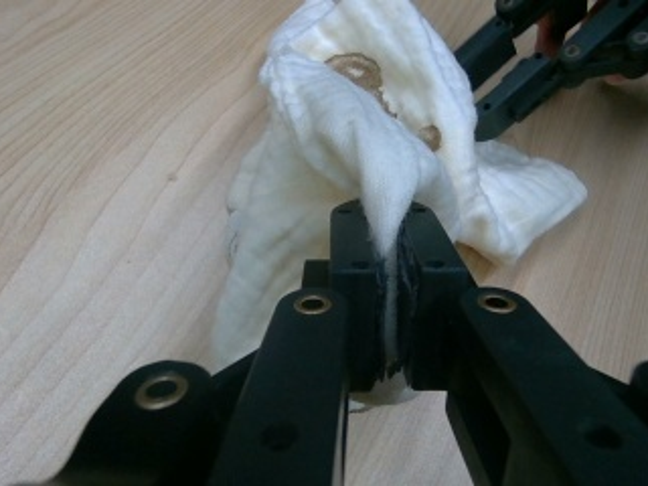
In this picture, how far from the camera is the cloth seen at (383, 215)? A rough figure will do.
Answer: The cloth seen at (383, 215) appears at a camera distance of 0.10m.
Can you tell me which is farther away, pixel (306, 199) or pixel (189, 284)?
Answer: Looking at pixel (306, 199) and pixel (189, 284), the one further back is pixel (189, 284).
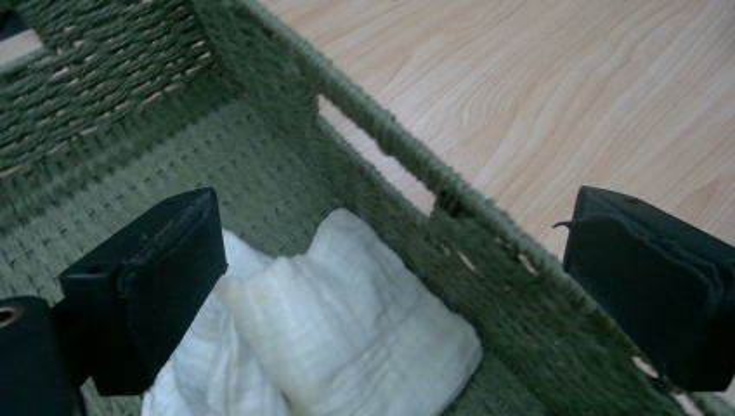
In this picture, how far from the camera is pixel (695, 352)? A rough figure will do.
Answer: Pixel (695, 352) appears at a camera distance of 0.06m.
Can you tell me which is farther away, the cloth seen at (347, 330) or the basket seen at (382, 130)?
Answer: Looking at the cloth seen at (347, 330) and the basket seen at (382, 130), the one further back is the cloth.
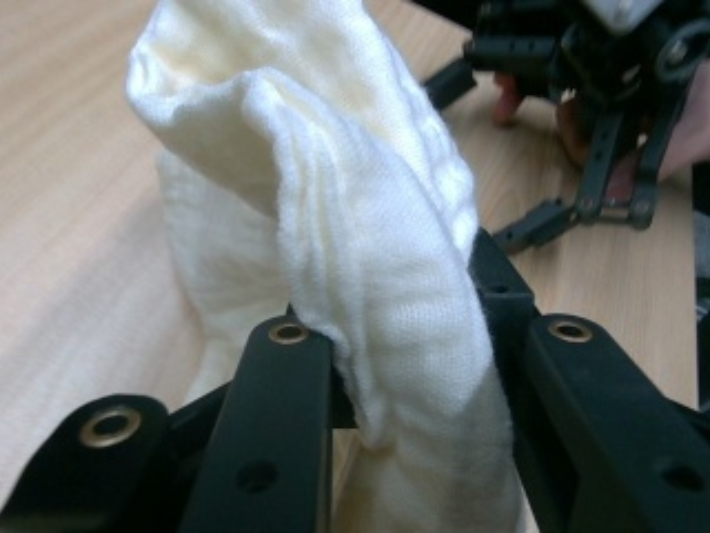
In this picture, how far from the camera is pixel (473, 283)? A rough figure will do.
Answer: Pixel (473, 283) appears at a camera distance of 0.09m.
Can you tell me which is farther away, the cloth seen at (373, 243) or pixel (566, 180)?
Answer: Looking at the cloth seen at (373, 243) and pixel (566, 180), the one further back is pixel (566, 180).
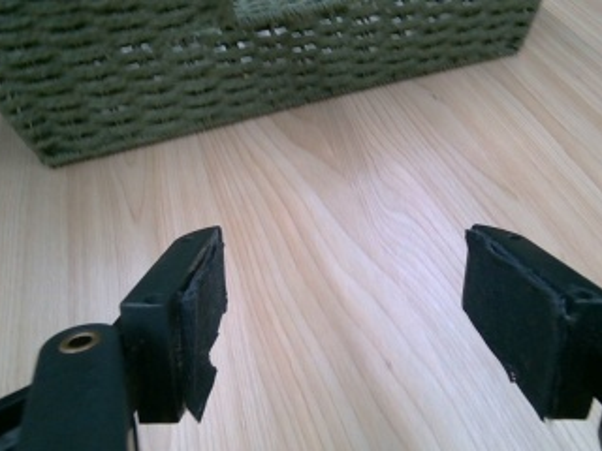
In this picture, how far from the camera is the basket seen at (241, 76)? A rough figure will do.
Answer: The basket seen at (241, 76) appears at a camera distance of 0.28m.
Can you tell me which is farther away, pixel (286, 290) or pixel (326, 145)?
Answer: Looking at pixel (286, 290) and pixel (326, 145), the one further back is pixel (326, 145).
